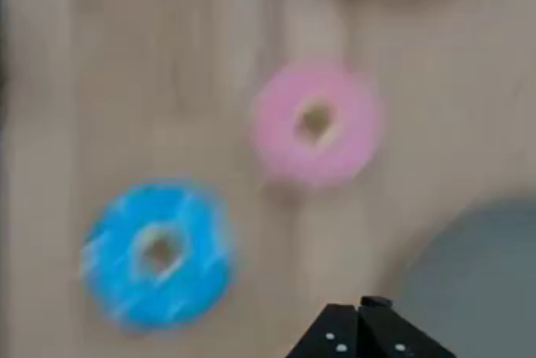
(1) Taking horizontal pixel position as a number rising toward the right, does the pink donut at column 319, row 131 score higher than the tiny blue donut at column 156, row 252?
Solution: yes
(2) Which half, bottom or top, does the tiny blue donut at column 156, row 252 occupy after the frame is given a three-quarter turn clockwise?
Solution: bottom
